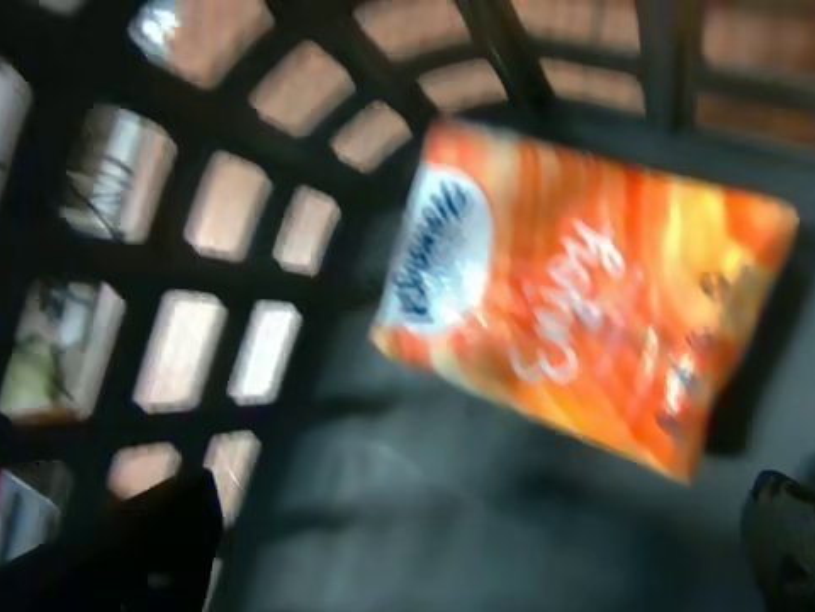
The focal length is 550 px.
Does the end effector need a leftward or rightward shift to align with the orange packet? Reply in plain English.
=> With respect to the fingers, the orange packet is located on the right.
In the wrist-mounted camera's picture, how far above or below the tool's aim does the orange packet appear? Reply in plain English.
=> To line the gripper up with the orange packet in its own frame, it must move 0.033m up.
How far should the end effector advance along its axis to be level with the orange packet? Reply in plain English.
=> For the fingertips to be even with the orange packet, the arm must advance 0.026m.
